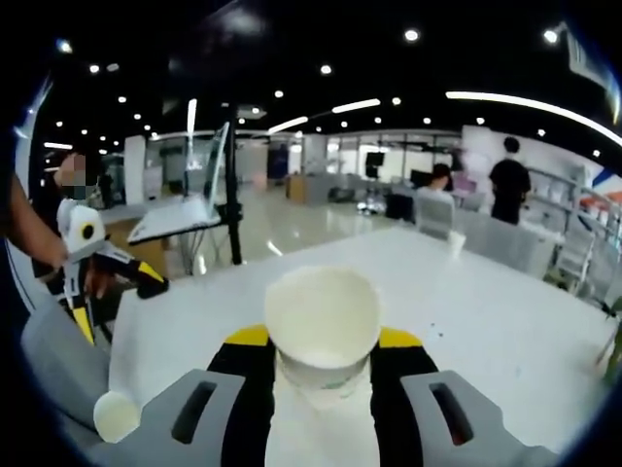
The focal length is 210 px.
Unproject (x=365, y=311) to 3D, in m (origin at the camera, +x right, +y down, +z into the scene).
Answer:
(0.022, 0.036, 0.092)

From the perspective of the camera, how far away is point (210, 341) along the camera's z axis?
0.292 metres

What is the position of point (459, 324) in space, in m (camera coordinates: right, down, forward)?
(0.300, 0.190, 0.343)

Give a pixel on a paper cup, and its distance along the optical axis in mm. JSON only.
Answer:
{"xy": [322, 321], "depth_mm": 93}

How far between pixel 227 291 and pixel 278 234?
2.933 metres

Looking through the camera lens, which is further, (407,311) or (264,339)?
(407,311)

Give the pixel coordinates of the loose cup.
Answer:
(117,415)

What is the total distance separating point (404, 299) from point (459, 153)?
2.798 metres

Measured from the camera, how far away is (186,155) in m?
4.971

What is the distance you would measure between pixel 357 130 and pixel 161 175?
6.172 m

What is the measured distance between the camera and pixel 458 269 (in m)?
0.584

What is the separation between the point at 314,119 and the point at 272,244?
13.700 feet

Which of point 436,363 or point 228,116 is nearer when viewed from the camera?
point 436,363

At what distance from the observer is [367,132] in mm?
5225

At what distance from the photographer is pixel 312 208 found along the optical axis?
16.460ft

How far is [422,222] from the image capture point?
2.004 m

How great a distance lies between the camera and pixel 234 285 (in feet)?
1.545

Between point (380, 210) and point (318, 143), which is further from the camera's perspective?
point (318, 143)

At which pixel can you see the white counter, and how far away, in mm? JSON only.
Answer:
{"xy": [486, 311], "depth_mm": 366}

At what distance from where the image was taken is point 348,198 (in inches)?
225.20
